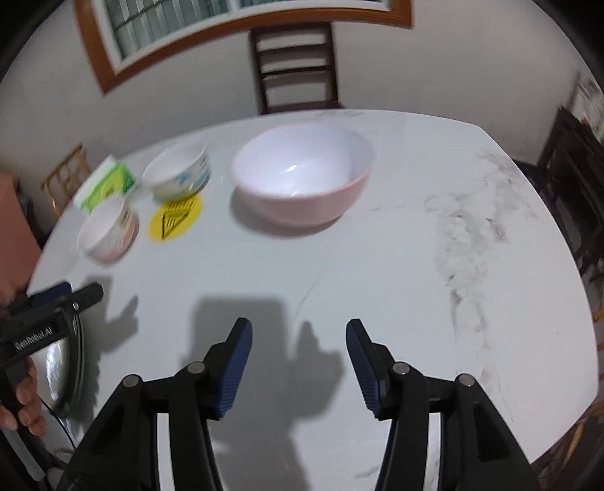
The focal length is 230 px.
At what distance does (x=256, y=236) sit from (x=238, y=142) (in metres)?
0.266

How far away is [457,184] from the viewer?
296 mm

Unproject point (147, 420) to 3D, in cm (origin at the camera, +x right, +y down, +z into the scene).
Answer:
(-5.0, 5.3, 5.1)

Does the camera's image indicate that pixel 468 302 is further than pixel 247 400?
Yes

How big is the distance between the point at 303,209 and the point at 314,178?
0.387 feet

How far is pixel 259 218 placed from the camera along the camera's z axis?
0.289m

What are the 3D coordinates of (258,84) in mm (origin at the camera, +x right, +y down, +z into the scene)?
(-175, -780, 789)

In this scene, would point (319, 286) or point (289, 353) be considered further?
point (319, 286)

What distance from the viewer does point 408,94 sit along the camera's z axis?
847 mm

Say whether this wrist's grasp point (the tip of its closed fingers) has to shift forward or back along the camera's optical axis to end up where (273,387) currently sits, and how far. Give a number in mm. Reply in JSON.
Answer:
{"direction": "forward", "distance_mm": 53}

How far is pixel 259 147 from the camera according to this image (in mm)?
259

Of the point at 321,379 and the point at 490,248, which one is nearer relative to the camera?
the point at 321,379

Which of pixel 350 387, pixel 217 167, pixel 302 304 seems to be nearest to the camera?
pixel 350 387

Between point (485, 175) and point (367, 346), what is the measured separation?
0.441 meters

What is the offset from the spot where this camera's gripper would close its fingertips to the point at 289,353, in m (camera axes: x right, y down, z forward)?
(-0.009, 0.046, 0.068)

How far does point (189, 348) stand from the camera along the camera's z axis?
20.8 centimetres

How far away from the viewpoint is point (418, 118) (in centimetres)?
43.6

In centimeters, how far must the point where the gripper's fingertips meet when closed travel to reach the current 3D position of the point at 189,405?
8.2

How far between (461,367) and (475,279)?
0.346 feet

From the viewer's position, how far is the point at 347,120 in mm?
430

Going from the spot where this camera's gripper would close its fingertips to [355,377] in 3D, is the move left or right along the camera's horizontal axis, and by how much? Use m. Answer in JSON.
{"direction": "right", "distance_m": 0.048}

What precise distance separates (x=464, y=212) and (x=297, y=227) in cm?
24.3

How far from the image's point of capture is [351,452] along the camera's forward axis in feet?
0.467

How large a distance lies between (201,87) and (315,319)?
114.7 centimetres

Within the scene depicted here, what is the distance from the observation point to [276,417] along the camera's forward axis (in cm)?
16.7

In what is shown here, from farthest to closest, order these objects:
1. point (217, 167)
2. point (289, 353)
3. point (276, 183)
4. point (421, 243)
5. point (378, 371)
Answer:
1. point (217, 167)
2. point (276, 183)
3. point (421, 243)
4. point (289, 353)
5. point (378, 371)

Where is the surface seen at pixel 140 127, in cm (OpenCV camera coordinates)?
(-86.0, -72.9, 87.9)
